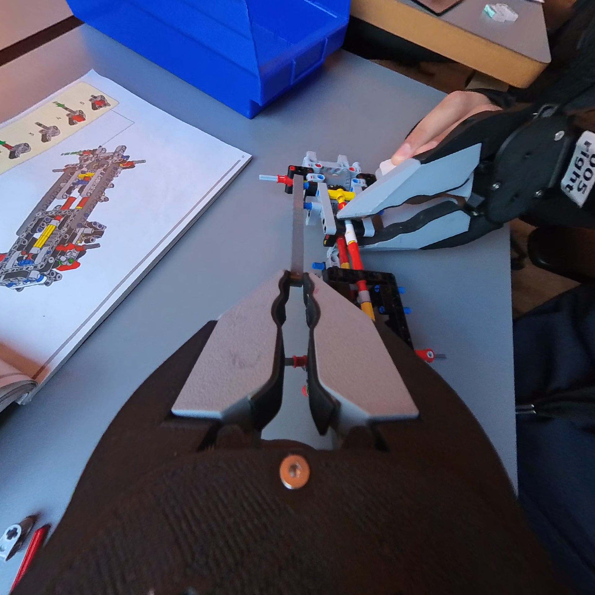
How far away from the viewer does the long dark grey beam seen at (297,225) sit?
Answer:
about 172 millimetres
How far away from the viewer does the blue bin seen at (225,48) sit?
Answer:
about 238 millimetres
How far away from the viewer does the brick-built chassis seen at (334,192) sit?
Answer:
about 205 millimetres
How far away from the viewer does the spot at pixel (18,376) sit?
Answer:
about 145 millimetres
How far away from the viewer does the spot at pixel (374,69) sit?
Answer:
about 390 millimetres
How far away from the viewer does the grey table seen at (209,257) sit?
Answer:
about 215 millimetres
